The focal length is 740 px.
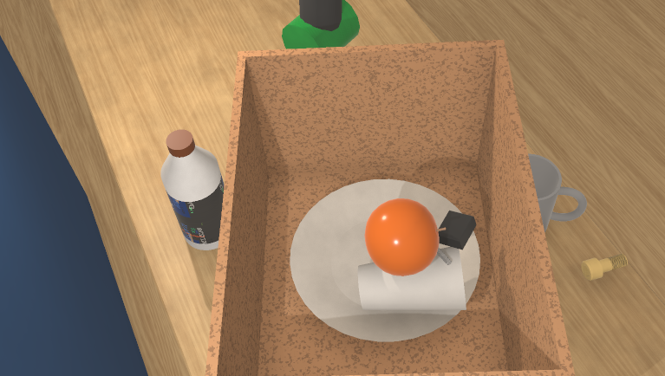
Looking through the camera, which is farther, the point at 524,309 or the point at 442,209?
the point at 442,209

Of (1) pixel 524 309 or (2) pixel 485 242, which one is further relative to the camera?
(2) pixel 485 242

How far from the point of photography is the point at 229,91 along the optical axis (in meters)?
1.111

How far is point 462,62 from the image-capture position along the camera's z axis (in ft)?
2.770

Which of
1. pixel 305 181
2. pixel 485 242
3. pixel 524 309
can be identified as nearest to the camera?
pixel 524 309

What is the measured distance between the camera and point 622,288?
88.1 cm

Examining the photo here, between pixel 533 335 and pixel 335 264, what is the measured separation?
0.291 metres

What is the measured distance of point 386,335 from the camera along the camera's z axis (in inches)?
32.86

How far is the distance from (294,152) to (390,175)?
0.440 feet

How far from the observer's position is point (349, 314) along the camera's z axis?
0.863m

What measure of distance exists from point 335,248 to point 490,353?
0.226 meters

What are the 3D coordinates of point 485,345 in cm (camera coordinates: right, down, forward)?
(17.4, 18.0, 84.4)

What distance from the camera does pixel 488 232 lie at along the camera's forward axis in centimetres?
91.8

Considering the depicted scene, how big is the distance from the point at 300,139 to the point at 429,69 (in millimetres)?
197

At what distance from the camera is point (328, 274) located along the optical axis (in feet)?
2.964

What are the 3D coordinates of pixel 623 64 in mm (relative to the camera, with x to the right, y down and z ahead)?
(870, -369, 2208)

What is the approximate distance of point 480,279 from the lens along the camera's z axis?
895 mm

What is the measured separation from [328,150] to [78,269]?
1.891ft

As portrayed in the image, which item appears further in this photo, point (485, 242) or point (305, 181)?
point (305, 181)

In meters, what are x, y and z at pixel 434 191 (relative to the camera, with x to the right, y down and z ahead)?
(0.135, 0.004, 0.977)

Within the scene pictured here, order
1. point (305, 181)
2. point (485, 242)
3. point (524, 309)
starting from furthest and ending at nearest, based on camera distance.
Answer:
point (305, 181)
point (485, 242)
point (524, 309)

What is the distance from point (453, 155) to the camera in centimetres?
97.8

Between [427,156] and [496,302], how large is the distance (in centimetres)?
21.7
